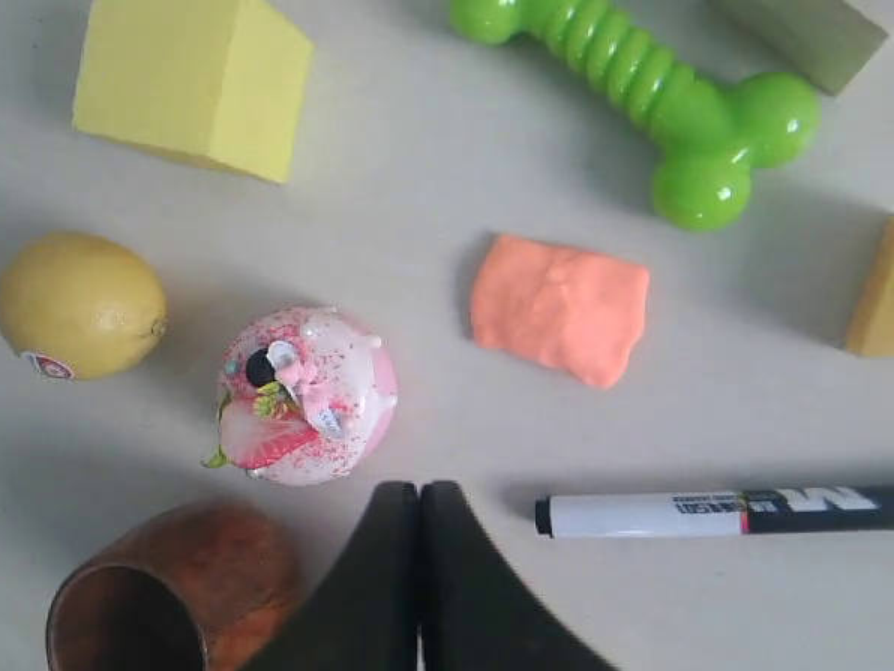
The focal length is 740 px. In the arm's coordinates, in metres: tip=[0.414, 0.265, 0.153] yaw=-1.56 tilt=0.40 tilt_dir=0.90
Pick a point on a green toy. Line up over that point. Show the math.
Green toy: at (716, 131)
Going straight down, the gripper lands at: (547, 373)
Offset right in the image ≈ 0.053 m
Offset up in the image ≈ 0.086 m
Image right, in the arm's axes = (cos(yaw), sin(yaw)) = (cos(-1.56), sin(-1.56)) = (0.011, -1.000)
Image up, in the arm's axes = (-sin(yaw), cos(yaw)) = (1.000, 0.011)
Move = offset right × image right + offset up × image up = 0.053 × (0.011, -1.000) + 0.086 × (1.000, 0.011) = (0.087, -0.052) m
Goal = tip + move = (0.414, 0.265) + (0.087, -0.052) = (0.501, 0.213) m
Length of the move = √(0.087² + (-0.052)²) = 0.101 m
Lined up before the move (within 0.02 m)? 0.101 ≥ 0.02, so no
